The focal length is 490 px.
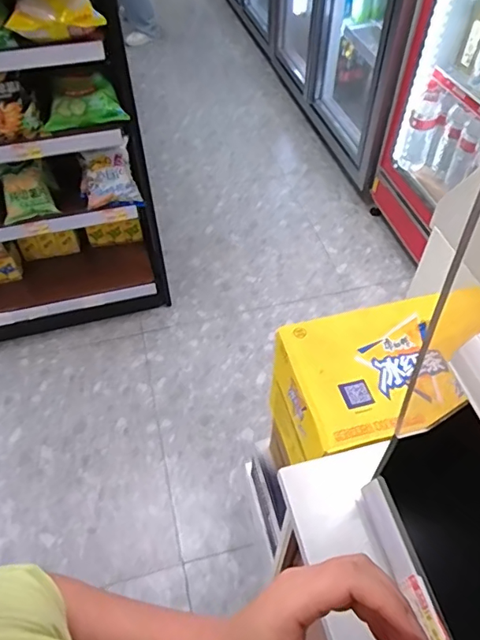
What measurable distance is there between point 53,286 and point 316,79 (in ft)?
5.45

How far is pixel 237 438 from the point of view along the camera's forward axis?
1.54m

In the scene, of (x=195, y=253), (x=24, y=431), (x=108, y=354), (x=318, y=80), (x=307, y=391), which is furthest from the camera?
(x=318, y=80)

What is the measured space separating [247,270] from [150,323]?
0.45m

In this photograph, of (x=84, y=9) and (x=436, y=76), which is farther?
(x=436, y=76)

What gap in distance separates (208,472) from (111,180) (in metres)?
0.93

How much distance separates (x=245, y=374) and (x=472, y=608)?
1121 millimetres

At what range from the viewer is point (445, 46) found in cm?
173.3

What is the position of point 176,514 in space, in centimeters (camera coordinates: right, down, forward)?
(-18.0, 54.8, 138.6)

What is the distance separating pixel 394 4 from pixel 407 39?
4.94 inches

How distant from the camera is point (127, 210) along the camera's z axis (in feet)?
5.06

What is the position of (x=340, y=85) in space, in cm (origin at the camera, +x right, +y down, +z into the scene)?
(54.2, -125.9, 263.2)

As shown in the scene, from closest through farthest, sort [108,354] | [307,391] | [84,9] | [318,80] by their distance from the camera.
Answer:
[307,391] → [84,9] → [108,354] → [318,80]

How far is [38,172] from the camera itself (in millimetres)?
1453

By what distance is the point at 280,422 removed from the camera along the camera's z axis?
0.81 metres

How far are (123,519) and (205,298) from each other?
2.739 feet

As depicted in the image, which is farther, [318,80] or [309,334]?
[318,80]

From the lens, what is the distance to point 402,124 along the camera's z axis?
6.170 ft

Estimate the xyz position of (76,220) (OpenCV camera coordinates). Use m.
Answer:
(-0.510, -0.311, 1.531)

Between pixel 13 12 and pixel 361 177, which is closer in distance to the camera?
pixel 13 12

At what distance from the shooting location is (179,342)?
5.763 feet

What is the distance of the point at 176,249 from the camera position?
212.8 cm

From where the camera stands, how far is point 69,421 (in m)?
1.61
